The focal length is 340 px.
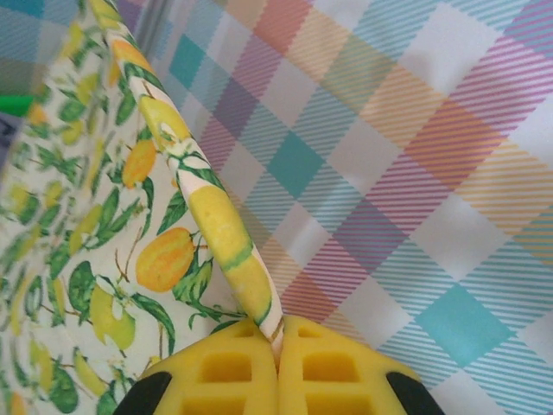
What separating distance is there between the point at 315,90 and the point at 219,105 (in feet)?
0.710

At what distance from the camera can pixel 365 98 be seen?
510 millimetres

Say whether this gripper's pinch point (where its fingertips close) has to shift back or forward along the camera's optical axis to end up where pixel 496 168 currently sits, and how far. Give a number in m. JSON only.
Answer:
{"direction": "forward", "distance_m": 0.332}

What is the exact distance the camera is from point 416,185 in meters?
0.482

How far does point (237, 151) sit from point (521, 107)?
0.452 meters

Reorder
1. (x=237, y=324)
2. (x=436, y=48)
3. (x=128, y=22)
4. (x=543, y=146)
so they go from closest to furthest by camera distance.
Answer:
(x=237, y=324) → (x=543, y=146) → (x=436, y=48) → (x=128, y=22)

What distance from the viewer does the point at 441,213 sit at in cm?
46.6

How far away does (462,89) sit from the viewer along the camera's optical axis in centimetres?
43.6

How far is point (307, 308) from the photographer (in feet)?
2.003

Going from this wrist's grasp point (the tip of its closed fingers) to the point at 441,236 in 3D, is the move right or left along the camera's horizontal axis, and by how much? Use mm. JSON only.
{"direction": "right", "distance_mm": 234}

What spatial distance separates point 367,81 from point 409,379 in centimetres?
51.0

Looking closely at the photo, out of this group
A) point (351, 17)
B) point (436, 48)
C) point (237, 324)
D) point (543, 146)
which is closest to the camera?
point (237, 324)

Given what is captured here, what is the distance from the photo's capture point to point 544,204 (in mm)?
400

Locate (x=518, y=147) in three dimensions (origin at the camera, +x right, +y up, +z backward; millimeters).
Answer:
(300, 75, -409)

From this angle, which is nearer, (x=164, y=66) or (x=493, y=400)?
(x=493, y=400)

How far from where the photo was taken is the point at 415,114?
1.549 ft

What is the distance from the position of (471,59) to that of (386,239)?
0.265 metres

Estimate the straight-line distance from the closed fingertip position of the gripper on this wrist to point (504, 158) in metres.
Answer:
0.445

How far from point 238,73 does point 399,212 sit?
0.392 metres

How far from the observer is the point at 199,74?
27.62 inches

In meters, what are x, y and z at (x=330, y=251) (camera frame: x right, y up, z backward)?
(0.098, -0.071, -0.572)

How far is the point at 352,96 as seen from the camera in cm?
52.1

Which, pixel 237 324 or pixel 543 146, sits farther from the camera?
pixel 543 146

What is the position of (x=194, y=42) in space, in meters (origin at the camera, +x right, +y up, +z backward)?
(-0.161, 0.344, -0.699)

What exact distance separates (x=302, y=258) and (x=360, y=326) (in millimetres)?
148

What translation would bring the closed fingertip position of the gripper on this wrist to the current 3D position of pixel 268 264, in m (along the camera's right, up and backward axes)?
(-0.009, -0.071, -0.559)

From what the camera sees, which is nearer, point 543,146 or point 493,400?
point 543,146
